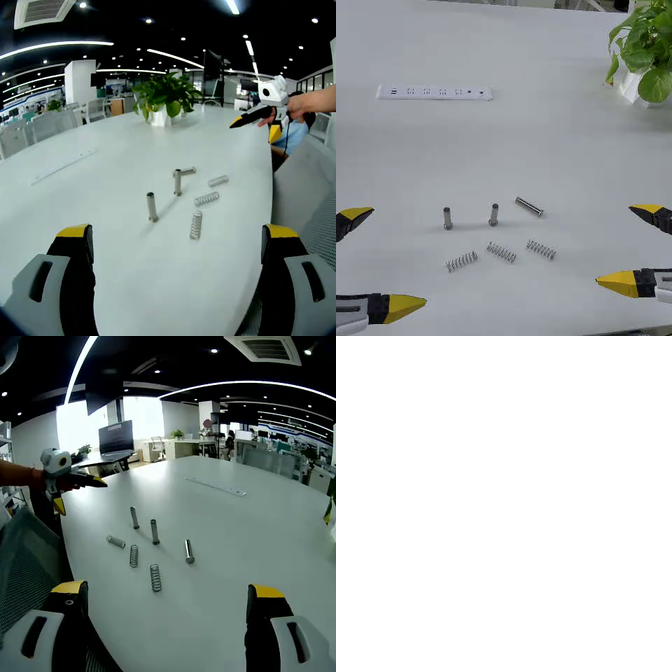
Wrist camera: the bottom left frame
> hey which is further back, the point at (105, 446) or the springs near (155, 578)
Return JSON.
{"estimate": "point at (105, 446)"}
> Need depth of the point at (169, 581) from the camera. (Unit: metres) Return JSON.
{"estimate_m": 0.228}
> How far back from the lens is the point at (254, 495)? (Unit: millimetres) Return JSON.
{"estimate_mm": 525}
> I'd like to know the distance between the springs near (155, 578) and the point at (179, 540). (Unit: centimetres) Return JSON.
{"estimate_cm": 11.0}
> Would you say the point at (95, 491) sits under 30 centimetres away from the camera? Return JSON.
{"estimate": false}
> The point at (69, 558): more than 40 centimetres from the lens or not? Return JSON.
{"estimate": false}
